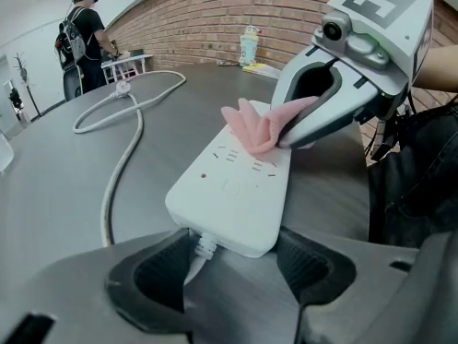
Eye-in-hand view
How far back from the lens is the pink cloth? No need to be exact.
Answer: 14 centimeters
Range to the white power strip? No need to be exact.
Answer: 10 centimeters
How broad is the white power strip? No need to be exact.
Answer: 8 centimeters
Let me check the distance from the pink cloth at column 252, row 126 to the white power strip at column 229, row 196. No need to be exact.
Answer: 8 centimeters
